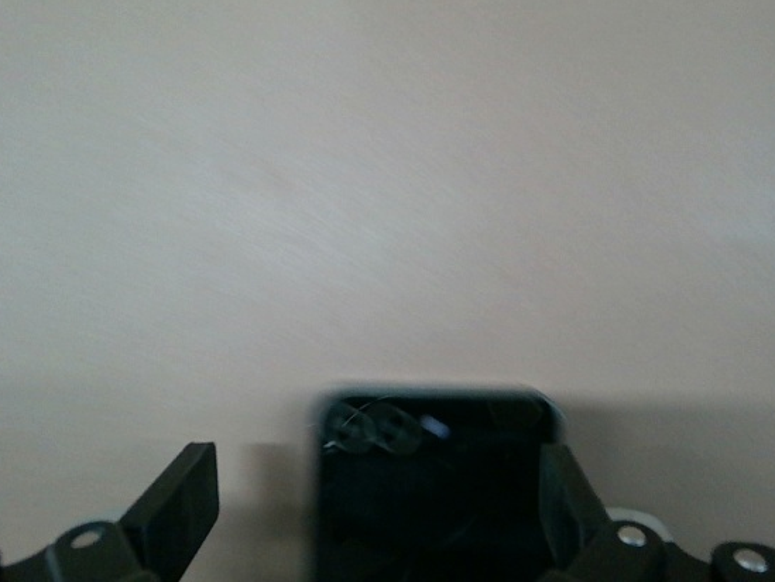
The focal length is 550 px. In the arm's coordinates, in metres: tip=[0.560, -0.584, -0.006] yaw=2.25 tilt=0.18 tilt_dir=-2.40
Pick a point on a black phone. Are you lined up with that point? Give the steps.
Black phone: pixel (427, 489)
Where the gripper would land: (379, 456)
Gap right in the image ≈ 0.014 m
Gap up in the image ≈ -0.009 m
Image right, in the arm's axes = (cos(yaw), sin(yaw)) = (cos(2.25), sin(2.25)) = (-0.628, 0.778)
Image up, in the arm's axes = (-sin(yaw), cos(yaw)) = (-0.778, -0.628)
Move = gap right × image right + gap up × image up = 0.014 × (-0.628, 0.778) + (-0.009) × (-0.778, -0.628) = (-0.002, 0.017) m
Target = tip + move = (0.560, -0.584) + (-0.002, 0.017) = (0.558, -0.567) m
Length of the move = √((-0.002)² + 0.017²) = 0.017 m
Lined up (within 0.02 m)? 0.017 < 0.02, so yes
